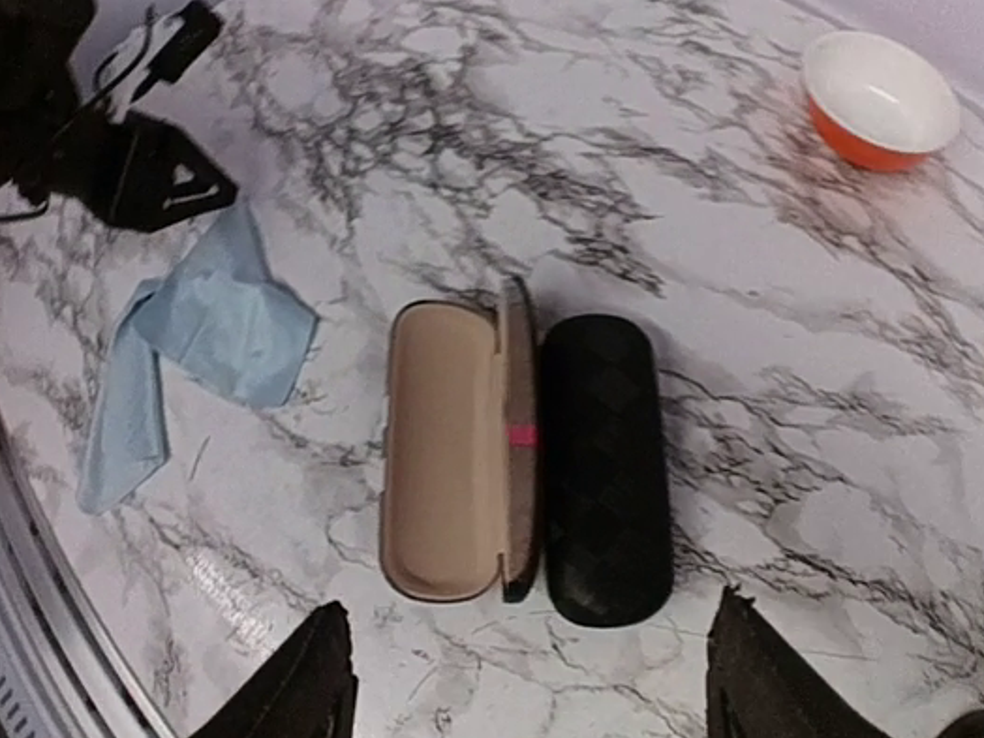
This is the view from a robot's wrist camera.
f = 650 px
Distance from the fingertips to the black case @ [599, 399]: 22 centimetres.
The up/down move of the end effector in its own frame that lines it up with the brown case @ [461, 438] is 12 centimetres down.
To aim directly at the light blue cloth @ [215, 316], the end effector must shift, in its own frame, down.
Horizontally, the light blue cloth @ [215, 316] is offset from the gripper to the left.
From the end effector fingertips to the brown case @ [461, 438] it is 24 centimetres.
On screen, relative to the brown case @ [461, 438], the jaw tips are lower.
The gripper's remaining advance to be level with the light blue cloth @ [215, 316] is 29 centimetres.
